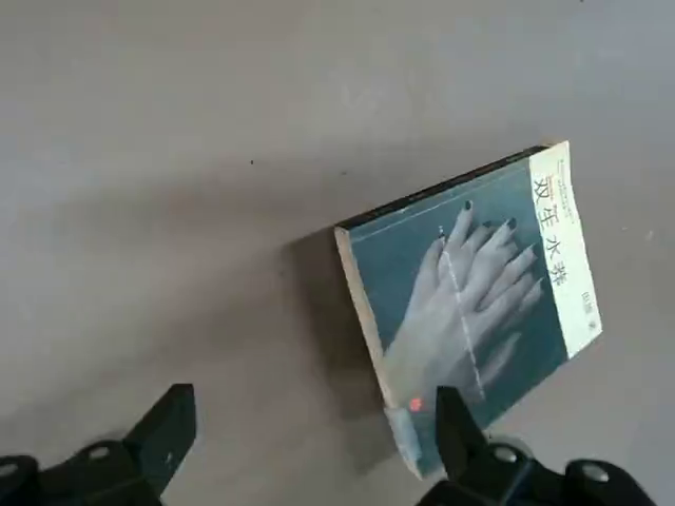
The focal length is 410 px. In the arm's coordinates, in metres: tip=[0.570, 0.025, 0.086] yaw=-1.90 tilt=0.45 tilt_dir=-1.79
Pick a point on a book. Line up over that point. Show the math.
Book: pixel (467, 271)
Spot straight below the gripper: (262, 336)
Error right in the picture: about 0.128 m
Error up in the picture: about 0.034 m
Picture right, in the arm's axes = (cos(yaw), sin(yaw)) = (cos(-1.90), sin(-1.90)) = (-0.323, -0.946)
Picture up, in the arm's axes = (-sin(yaw), cos(yaw)) = (0.946, -0.323)
Move = error right * picture right + error up * picture up = 0.128 * (-0.323, -0.946) + 0.034 * (0.946, -0.323) = (-0.009, -0.132) m
New position = tip + move = (0.570, 0.025) + (-0.009, -0.132) = (0.561, -0.107) m
Distance to move = sqrt((-0.009)^2 + (-0.132)^2) = 0.132 m
Lined up already (within 0.02 m)? 0.132 >= 0.02, so no
